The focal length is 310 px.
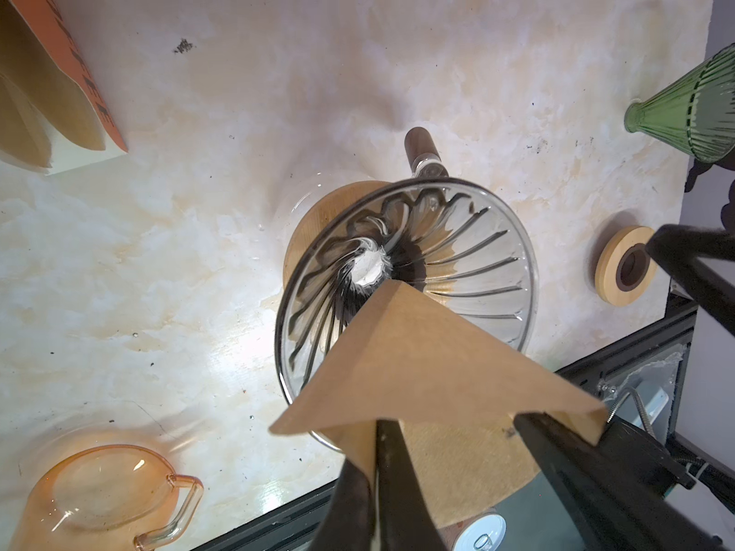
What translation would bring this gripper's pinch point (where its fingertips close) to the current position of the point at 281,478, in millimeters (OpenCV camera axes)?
(-93, 157, 247)

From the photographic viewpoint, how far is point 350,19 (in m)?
0.235

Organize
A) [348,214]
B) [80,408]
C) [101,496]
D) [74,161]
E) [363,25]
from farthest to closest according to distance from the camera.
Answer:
[101,496], [80,408], [363,25], [74,161], [348,214]

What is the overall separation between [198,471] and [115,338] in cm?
14.7

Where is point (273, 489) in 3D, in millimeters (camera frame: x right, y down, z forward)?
(-100, 215, 343)

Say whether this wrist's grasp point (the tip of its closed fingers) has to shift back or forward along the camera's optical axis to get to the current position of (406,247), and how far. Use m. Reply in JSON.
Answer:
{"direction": "forward", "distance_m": 0.074}

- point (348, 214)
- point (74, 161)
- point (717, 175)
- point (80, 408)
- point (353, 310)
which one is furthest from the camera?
point (717, 175)

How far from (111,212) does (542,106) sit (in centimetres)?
39.6

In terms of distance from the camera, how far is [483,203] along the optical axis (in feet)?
0.370

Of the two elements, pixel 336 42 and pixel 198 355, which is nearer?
pixel 336 42

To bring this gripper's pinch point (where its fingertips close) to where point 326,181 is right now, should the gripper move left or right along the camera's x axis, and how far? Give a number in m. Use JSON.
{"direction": "left", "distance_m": 0.036}

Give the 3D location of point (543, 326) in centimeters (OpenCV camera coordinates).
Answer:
(23.4, 6.2, 40.5)

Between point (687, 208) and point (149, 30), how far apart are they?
0.721 meters

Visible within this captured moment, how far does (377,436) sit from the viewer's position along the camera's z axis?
3.30 inches

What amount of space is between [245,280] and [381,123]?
17.4 cm

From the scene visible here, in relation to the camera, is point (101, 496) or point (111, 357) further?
point (101, 496)

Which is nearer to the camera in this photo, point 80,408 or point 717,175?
point 80,408

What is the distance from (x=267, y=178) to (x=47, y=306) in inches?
7.10

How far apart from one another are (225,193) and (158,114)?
6.4 cm

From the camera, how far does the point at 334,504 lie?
0.064 meters

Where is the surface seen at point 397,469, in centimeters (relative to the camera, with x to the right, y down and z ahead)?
(0.7, 4.1, 7.2)

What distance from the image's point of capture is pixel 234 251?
0.851 ft

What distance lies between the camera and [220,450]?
1.016ft

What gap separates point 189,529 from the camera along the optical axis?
32.5cm

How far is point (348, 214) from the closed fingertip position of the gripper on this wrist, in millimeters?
66

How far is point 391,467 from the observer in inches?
2.85

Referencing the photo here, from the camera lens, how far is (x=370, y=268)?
186 mm
